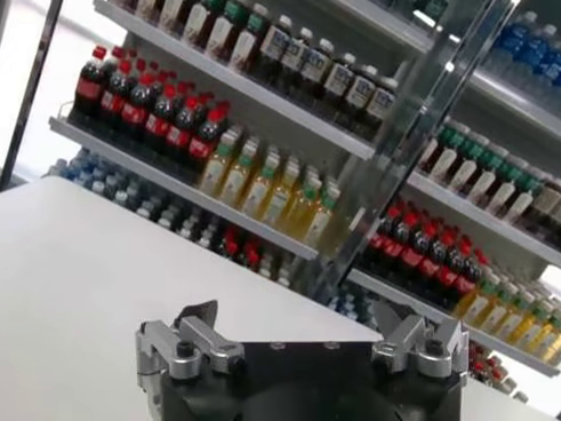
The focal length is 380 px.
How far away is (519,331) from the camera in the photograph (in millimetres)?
1312

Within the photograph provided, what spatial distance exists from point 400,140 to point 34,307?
912 millimetres

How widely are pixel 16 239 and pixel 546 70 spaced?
135.5 cm

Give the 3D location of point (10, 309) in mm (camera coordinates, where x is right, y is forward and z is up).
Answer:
(-279, 379, -102)

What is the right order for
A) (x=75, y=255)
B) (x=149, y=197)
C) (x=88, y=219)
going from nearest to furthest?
(x=75, y=255), (x=88, y=219), (x=149, y=197)

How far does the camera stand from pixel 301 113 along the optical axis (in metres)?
1.11

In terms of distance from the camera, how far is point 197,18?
1064 millimetres

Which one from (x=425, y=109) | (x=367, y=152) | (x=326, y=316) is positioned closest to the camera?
(x=326, y=316)

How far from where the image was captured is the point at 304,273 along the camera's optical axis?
1239mm

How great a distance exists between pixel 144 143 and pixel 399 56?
0.85 metres

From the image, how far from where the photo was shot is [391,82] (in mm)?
1131

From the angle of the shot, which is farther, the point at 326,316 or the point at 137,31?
the point at 137,31

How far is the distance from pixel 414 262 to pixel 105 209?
96.4cm

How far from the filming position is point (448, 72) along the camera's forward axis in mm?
974

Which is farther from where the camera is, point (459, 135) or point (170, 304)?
point (459, 135)

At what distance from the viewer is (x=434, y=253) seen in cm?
123.8

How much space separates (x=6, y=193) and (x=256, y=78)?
759mm

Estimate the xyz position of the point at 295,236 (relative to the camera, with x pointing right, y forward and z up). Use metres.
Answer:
(0.047, 1.211, -0.083)

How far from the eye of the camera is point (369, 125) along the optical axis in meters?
1.16

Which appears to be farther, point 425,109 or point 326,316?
point 425,109

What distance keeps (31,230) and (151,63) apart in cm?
95.9

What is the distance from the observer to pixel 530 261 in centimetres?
161.2

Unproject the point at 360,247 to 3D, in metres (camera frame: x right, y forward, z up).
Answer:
(0.232, 1.099, -0.108)
